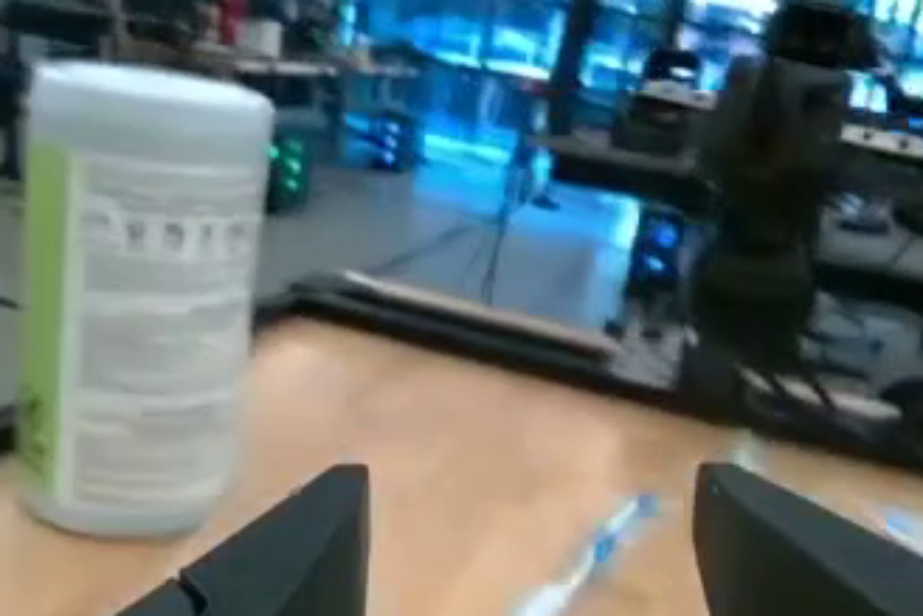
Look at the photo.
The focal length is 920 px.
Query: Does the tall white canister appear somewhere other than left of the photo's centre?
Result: no
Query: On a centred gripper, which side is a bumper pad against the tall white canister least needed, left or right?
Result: right
